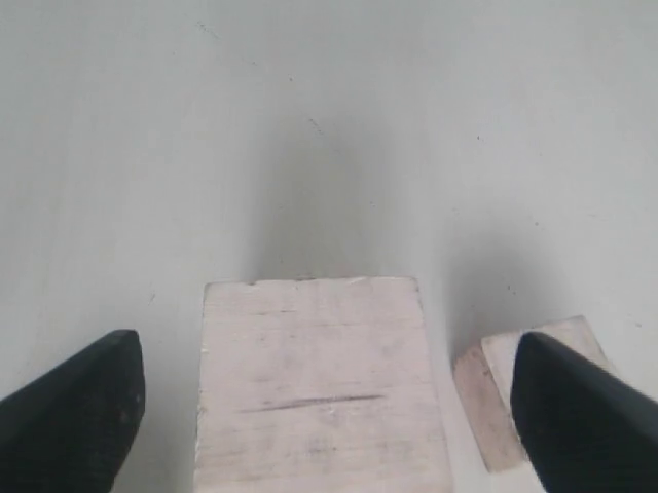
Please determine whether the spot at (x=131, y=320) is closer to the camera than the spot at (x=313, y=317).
Nope

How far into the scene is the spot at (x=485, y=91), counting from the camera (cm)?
The z-distance from the camera to the spot at (x=485, y=91) is 34.9 cm.

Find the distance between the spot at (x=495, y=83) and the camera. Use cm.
The camera is separated from the spot at (x=495, y=83) by 35.3 cm.

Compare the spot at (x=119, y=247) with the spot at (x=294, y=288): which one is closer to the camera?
Of the spot at (x=119, y=247) and the spot at (x=294, y=288), the camera is closer to the spot at (x=294, y=288).

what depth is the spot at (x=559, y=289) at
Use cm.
The depth at the spot at (x=559, y=289) is 27.7 cm.

